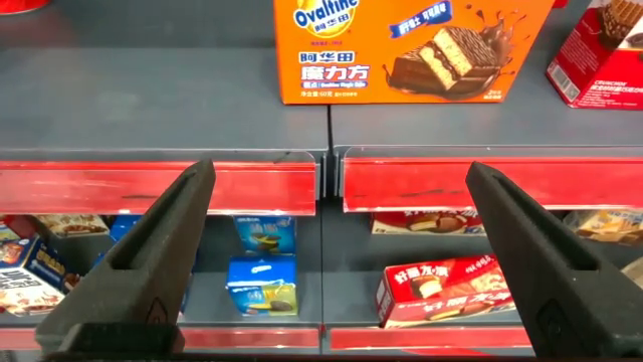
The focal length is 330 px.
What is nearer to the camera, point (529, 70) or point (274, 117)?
point (274, 117)

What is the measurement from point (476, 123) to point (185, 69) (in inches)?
9.81

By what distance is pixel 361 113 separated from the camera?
253 mm

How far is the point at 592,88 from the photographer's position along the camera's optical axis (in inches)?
9.50

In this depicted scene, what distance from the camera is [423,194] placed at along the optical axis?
0.234 meters

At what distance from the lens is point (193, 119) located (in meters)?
0.251

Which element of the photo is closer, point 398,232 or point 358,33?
point 358,33

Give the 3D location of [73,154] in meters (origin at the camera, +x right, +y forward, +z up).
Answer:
(-0.174, 0.231, 0.019)

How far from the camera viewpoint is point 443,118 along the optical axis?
0.814ft

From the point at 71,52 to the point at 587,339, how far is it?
0.413 m

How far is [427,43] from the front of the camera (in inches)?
8.71

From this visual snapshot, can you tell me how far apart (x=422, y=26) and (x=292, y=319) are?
0.502m

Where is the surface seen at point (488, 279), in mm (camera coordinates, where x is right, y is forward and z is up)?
(247, 479, -144)

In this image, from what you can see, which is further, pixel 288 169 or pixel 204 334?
pixel 204 334

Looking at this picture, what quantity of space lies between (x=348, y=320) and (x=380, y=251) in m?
0.145

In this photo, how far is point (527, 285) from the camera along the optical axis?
0.088 m

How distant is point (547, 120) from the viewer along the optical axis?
246mm
